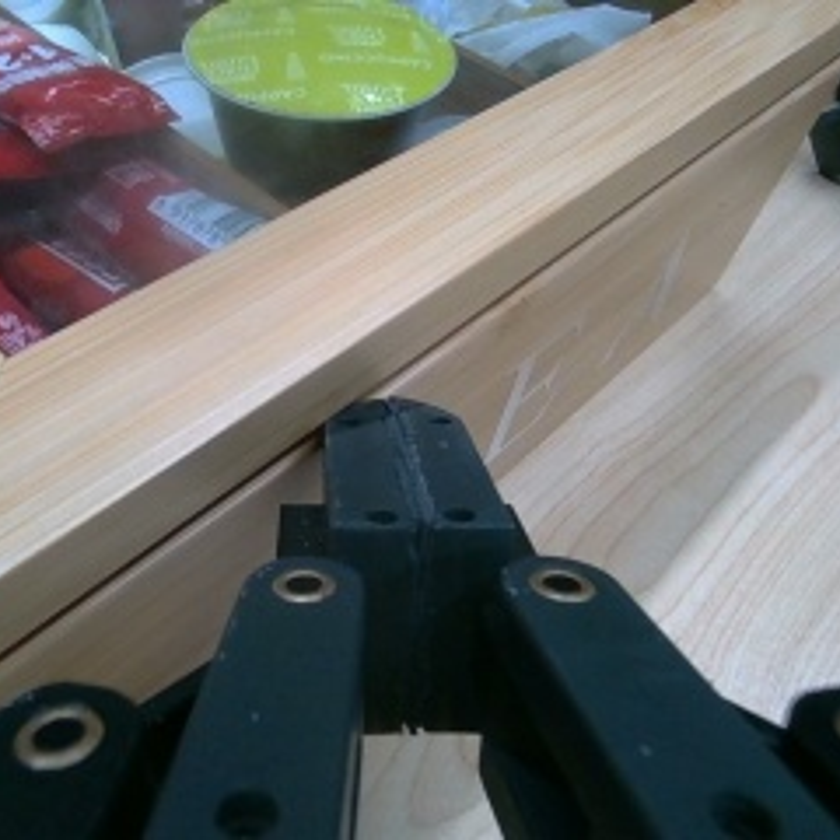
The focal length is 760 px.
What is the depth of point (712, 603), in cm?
17.0
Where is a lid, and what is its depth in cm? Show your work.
Pixel: (323, 61)
Edges: (190, 59), (453, 59)
Span in the image = 453 - 190 = 263 px
True span: about 5.1 cm
Distance = focal length * true span / span in the image = 760 * 5.1 / 263 = 14.7 cm
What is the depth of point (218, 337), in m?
0.086
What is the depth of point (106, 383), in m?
0.087
